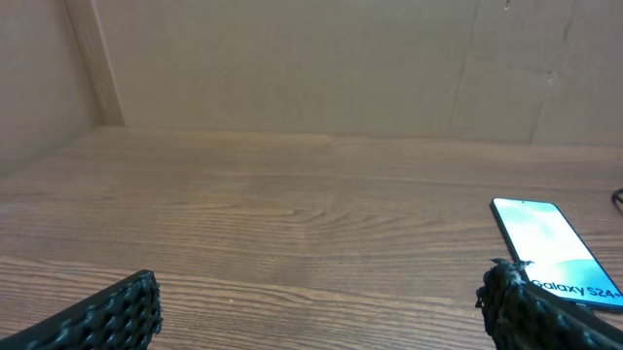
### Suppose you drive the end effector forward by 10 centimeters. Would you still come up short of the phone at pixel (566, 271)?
yes

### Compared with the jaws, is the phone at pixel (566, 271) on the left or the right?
Right for the phone at pixel (566, 271).

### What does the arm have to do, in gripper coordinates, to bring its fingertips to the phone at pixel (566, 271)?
Move 24.5 centimeters to the right, 14.4 centimeters down and 16.0 centimeters forward.

